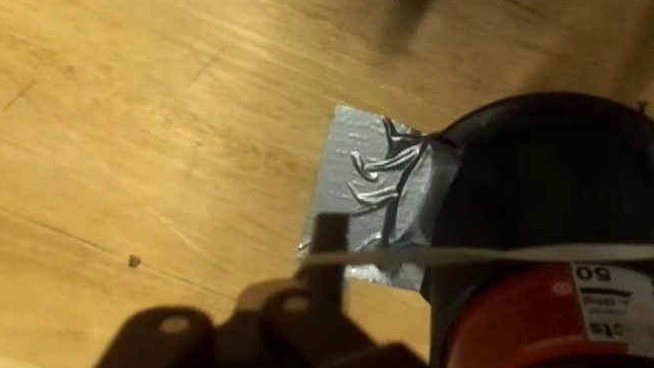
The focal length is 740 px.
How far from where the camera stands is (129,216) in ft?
0.919

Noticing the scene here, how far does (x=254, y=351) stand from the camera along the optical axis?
11.8 centimetres

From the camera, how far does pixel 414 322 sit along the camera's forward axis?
0.956 ft

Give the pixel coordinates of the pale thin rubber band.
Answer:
(469, 253)

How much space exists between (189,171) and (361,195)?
0.201 feet

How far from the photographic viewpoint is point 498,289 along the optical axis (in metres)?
0.180

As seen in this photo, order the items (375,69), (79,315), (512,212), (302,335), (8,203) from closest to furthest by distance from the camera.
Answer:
(302,335) < (512,212) < (375,69) < (8,203) < (79,315)

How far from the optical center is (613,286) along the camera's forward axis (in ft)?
0.551

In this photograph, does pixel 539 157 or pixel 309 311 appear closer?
pixel 309 311

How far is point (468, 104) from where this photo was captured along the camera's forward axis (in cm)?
23.6

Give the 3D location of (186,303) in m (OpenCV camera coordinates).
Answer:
(-0.055, 0.047, 0.301)

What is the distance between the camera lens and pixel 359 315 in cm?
29.3

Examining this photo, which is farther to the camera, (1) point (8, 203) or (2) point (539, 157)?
(1) point (8, 203)

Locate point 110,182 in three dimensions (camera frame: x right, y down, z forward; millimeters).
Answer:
(-78, -1, 272)

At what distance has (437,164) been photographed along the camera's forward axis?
244 mm

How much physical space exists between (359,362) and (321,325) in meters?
0.018

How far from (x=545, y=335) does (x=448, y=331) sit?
0.117 ft

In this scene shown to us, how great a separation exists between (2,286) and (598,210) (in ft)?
0.765
